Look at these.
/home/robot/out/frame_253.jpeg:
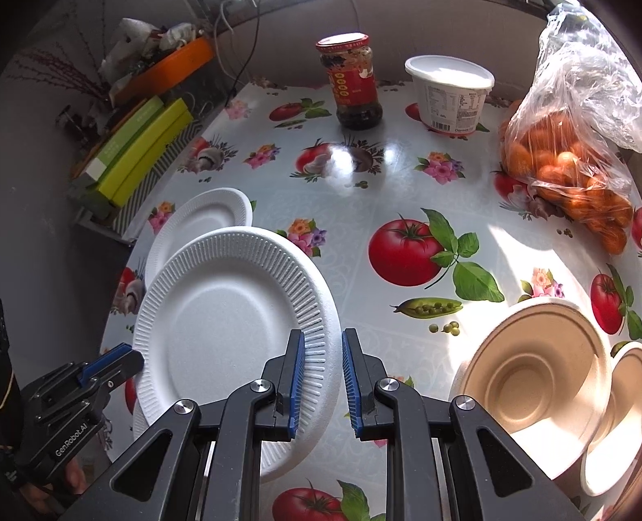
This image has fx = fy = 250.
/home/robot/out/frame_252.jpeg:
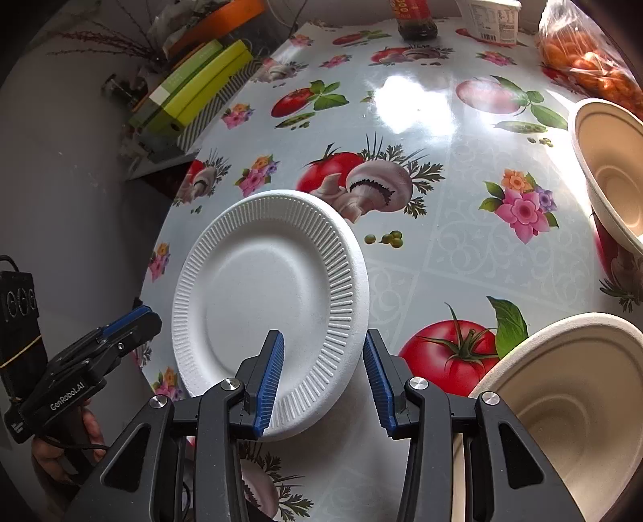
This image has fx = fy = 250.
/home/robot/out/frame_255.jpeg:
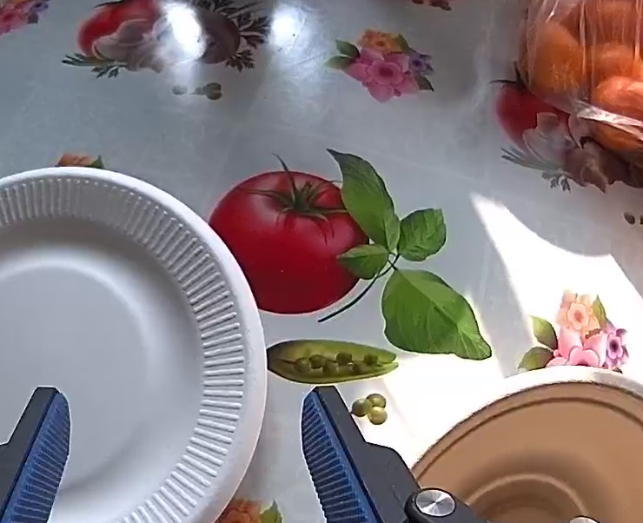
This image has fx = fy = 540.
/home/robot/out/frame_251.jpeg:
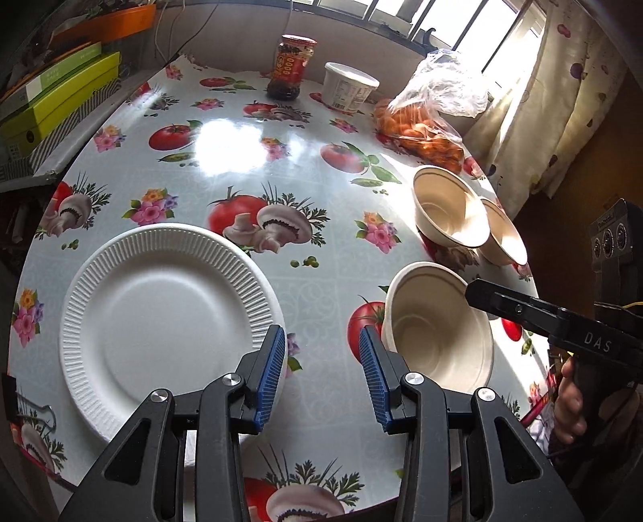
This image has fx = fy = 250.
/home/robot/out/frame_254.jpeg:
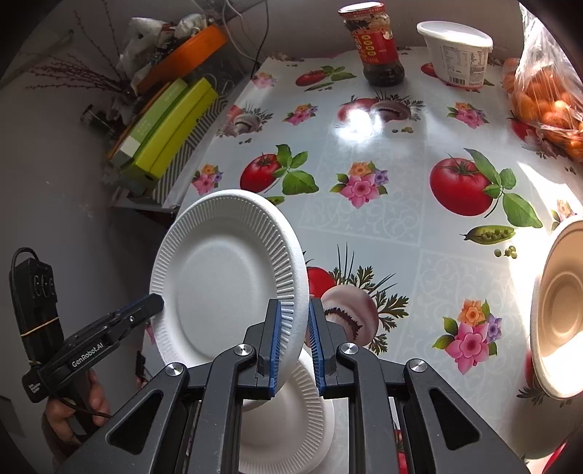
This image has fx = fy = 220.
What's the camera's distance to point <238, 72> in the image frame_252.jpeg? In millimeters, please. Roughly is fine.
411 mm
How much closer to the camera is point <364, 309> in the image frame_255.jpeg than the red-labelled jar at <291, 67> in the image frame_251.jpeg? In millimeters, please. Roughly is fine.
112 mm
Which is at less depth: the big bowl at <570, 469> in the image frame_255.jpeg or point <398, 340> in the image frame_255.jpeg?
the big bowl at <570, 469> in the image frame_255.jpeg
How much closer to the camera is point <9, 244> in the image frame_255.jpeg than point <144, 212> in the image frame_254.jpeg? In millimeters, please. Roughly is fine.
703 mm
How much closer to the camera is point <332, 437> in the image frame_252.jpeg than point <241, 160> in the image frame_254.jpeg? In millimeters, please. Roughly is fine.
198 mm
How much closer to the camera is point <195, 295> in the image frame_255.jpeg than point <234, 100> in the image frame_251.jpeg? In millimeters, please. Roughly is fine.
142 mm
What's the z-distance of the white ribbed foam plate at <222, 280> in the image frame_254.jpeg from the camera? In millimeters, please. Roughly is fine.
163 mm
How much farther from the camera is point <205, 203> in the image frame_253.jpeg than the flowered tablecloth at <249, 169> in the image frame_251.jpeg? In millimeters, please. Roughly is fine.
50 mm
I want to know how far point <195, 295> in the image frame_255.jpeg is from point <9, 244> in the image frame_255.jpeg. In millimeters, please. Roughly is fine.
87 mm
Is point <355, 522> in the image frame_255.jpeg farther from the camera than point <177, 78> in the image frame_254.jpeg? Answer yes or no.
no
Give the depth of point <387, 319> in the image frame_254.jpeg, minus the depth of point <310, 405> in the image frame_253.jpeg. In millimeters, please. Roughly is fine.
52 mm
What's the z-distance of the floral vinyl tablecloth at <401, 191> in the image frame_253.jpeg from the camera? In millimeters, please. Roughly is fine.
246 mm
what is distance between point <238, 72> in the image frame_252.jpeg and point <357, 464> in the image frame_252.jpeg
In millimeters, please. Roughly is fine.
687 mm
